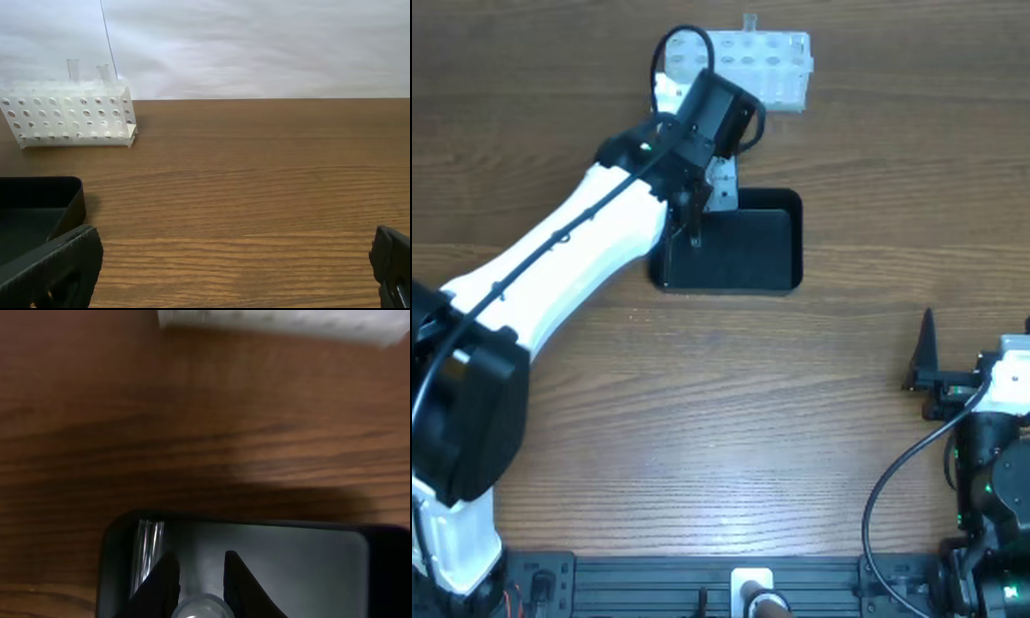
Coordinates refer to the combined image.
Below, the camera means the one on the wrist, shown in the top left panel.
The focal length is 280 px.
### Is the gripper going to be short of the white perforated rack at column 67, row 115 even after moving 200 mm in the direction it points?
Yes.

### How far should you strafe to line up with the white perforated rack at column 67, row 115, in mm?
277 to the left

